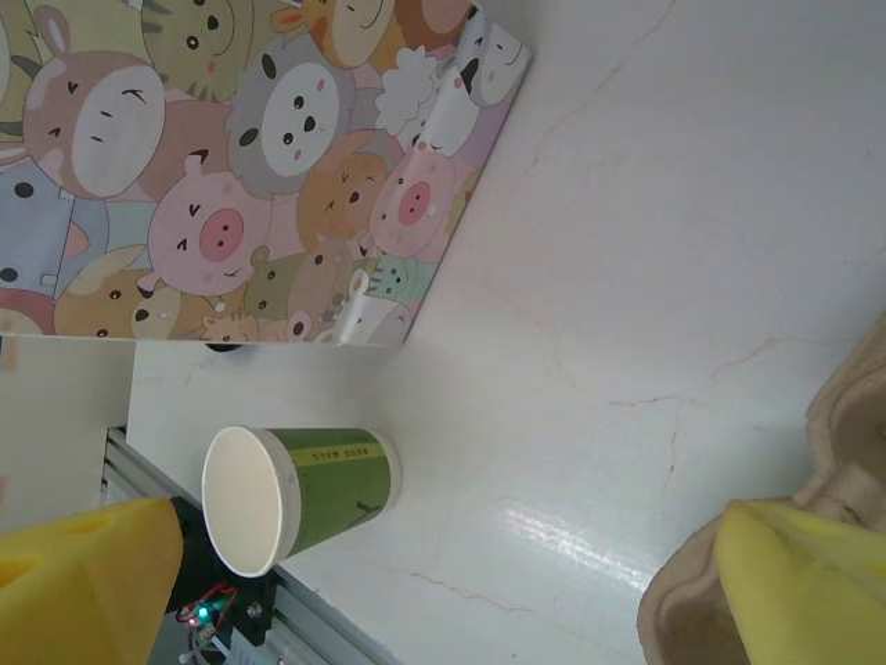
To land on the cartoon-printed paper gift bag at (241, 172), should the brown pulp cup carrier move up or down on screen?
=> Up.
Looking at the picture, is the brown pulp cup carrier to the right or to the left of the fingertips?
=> Right.
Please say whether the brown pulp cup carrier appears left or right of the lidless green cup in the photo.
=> Right.
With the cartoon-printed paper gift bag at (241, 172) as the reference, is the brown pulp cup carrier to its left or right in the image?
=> Right.
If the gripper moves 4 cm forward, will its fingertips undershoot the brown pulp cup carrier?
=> Yes.
